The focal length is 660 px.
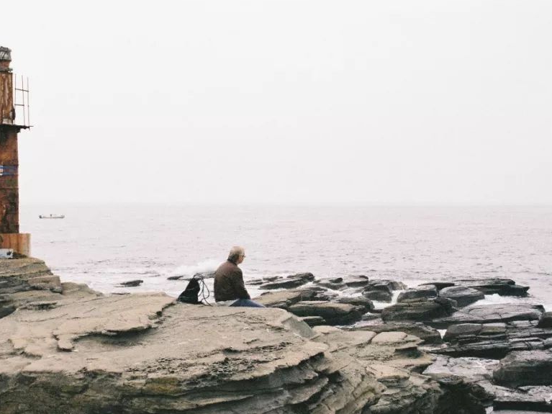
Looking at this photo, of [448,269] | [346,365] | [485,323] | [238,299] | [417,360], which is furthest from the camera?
[448,269]

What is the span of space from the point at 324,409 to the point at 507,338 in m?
15.4

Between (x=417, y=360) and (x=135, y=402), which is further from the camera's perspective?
(x=417, y=360)

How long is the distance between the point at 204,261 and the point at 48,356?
52.9 meters

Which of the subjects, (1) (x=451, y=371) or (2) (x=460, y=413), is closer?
(2) (x=460, y=413)

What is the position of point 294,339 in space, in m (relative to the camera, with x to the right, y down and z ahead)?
(0.30, 2.10, 10.40)

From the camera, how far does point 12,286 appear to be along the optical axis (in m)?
18.5

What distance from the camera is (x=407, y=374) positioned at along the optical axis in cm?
1355

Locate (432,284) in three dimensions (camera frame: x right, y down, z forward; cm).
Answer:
(861, 429, 3598)

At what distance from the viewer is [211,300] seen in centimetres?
2880

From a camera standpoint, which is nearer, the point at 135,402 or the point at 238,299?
the point at 135,402

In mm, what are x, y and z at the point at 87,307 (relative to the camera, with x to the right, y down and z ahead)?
(-4042, 2164, 14224)

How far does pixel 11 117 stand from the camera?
22.0 metres

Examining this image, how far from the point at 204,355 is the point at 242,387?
82 centimetres

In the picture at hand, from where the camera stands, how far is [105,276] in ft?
156

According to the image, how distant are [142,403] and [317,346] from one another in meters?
3.00

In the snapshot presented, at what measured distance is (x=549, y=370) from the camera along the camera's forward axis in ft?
60.1

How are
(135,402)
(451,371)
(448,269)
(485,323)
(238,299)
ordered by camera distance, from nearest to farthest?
(135,402)
(238,299)
(451,371)
(485,323)
(448,269)

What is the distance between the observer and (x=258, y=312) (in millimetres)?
11875

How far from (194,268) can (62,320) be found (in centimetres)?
4050

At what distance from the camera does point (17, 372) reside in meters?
9.48

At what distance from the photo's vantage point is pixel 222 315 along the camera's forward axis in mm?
11885

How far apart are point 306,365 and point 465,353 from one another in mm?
13856
